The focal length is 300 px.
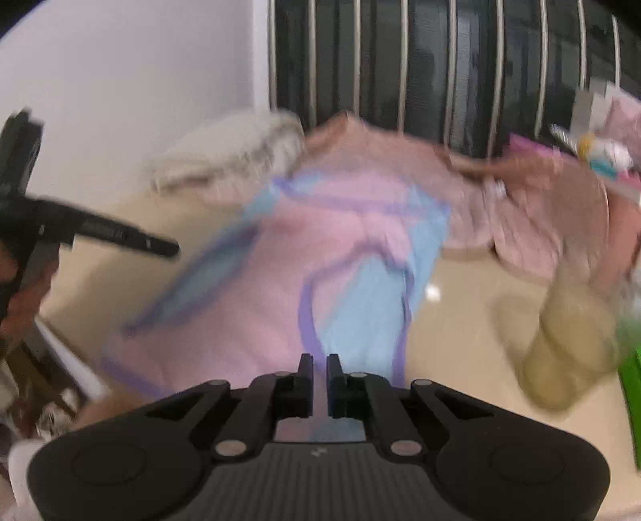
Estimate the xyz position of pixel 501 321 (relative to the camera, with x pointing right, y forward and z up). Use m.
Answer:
(0.168, 0.240, -0.030)

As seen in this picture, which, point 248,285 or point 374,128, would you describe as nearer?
point 248,285

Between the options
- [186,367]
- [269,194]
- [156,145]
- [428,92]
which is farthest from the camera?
[428,92]

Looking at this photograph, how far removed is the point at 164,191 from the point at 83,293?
35.0cm

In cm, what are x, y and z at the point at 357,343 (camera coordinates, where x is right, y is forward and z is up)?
(2.7, 22.3, -4.1)

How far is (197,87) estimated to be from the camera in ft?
2.09

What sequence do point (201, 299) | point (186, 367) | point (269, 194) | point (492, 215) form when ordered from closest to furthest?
1. point (186, 367)
2. point (201, 299)
3. point (492, 215)
4. point (269, 194)

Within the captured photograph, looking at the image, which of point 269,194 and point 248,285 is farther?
point 269,194

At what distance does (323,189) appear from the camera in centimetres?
47.9

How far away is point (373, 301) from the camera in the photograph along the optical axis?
10.27 inches

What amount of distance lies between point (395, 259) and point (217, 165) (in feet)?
1.28

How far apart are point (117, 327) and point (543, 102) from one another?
100.3 cm

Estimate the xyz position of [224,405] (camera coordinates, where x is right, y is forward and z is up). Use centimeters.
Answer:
(-2.7, 7.7, -3.3)

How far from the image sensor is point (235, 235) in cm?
36.6

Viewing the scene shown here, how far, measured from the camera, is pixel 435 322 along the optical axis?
0.24 metres

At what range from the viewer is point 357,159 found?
0.67m

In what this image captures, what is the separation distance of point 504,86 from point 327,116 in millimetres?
546

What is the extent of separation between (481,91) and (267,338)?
2.974ft

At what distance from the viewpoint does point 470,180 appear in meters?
0.57

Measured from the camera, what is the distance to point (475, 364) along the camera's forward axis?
204 millimetres

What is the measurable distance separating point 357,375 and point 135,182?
705 millimetres

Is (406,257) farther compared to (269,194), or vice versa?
(269,194)

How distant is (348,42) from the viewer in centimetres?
64.7
